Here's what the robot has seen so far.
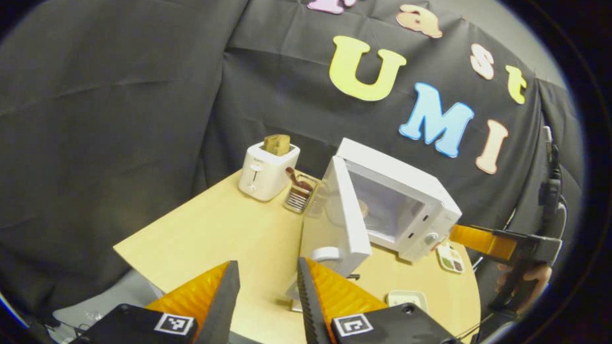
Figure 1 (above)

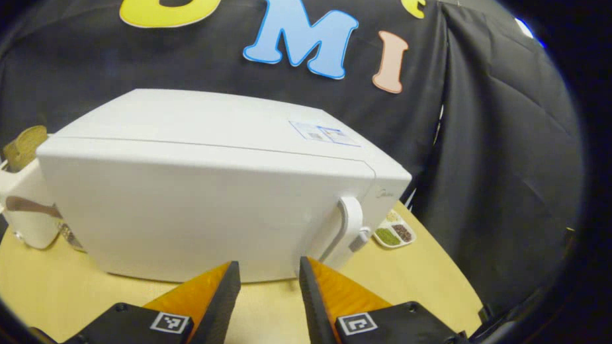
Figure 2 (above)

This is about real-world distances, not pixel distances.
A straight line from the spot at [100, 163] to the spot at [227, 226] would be 5.6 inches long.
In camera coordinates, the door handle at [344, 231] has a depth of 8.6 inches.
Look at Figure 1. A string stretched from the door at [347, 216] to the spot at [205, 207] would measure 17.4 inches.
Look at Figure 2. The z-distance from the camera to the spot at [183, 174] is 5.9 inches.
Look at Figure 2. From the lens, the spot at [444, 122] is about 35.1 inches away.
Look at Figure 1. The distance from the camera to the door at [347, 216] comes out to 12.4 inches.
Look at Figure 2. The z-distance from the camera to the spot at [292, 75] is 24.8 inches.
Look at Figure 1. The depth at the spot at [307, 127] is 38.7 inches.
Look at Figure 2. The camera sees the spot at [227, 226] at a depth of 7.7 inches.
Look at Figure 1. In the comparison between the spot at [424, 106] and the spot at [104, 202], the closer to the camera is the spot at [104, 202].
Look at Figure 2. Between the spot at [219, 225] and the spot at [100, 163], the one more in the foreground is the spot at [100, 163].
